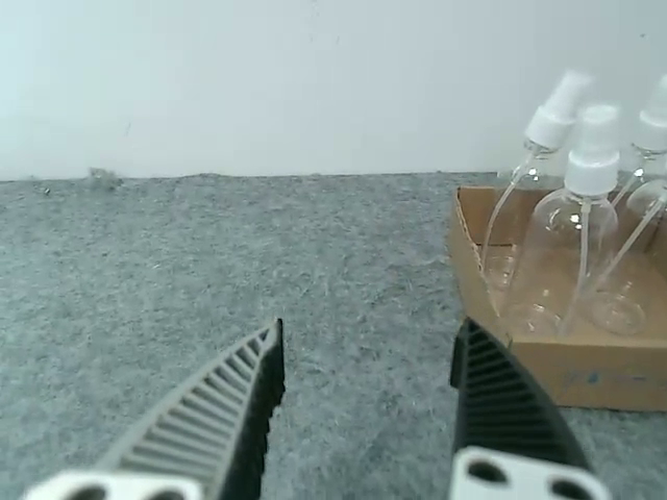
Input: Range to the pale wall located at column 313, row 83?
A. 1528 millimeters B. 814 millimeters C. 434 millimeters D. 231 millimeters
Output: C
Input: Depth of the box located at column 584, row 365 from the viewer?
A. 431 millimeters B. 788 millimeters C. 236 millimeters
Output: C
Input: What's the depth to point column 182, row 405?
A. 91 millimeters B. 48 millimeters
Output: A
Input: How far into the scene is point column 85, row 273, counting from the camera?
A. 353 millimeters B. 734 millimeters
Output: A
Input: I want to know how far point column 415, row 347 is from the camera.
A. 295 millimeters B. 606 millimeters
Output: A
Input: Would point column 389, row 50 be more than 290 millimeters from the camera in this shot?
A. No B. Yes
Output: B
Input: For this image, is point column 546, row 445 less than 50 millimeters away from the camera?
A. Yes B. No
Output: B
